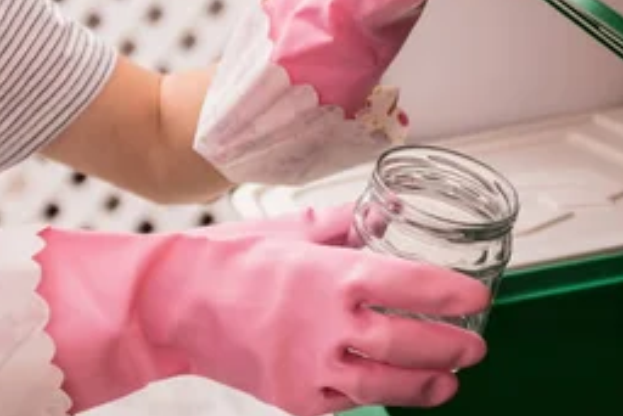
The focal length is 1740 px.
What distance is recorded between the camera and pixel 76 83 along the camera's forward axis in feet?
4.20

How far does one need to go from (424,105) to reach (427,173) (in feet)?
1.51

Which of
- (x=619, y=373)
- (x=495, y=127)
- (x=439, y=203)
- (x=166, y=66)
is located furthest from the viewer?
(x=166, y=66)

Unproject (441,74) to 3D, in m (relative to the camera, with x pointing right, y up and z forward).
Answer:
(0.11, 0.11, 1.46)

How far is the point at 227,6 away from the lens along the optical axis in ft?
9.95

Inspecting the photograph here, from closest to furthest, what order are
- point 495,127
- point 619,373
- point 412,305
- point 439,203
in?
point 412,305, point 439,203, point 619,373, point 495,127

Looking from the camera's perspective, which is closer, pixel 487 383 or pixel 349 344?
pixel 349 344

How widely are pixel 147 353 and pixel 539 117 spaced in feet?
2.18

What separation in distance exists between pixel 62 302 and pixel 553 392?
43cm

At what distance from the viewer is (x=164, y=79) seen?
133 cm

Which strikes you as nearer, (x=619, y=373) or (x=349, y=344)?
(x=349, y=344)

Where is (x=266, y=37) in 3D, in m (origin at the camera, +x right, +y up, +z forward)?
(-0.03, 0.11, 1.16)

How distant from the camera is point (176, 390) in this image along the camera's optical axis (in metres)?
2.64

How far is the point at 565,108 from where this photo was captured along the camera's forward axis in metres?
1.50

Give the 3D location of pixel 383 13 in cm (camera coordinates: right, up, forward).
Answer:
(5, 13, 112)

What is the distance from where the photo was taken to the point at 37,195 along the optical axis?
3.04 metres

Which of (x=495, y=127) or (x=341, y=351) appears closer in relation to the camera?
(x=341, y=351)

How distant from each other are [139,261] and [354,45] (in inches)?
11.6

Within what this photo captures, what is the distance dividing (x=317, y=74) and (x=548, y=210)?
24 centimetres

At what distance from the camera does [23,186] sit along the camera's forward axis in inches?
120

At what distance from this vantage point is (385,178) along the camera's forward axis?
100cm

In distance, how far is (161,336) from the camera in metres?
0.91

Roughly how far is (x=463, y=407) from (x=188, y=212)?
6.25 feet
